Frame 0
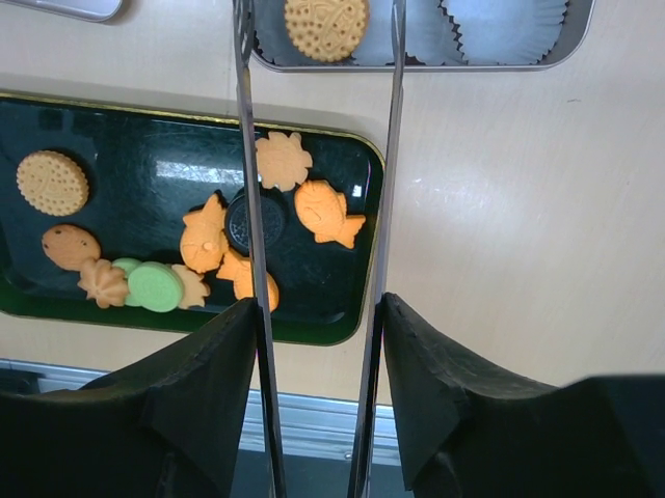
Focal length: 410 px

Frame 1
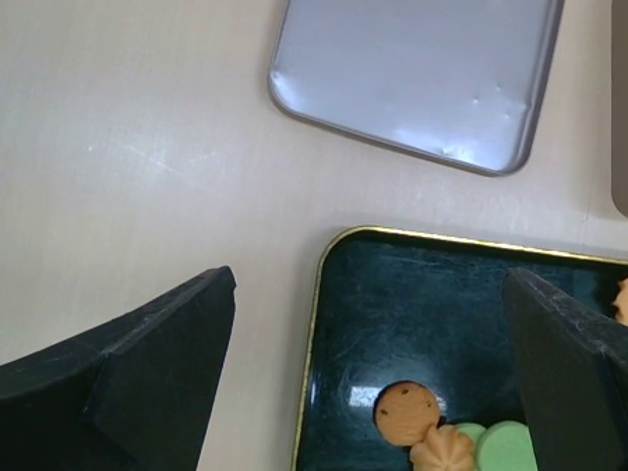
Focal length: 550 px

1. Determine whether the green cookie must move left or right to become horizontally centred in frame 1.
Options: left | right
left
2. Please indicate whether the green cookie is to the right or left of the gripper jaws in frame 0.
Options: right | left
left
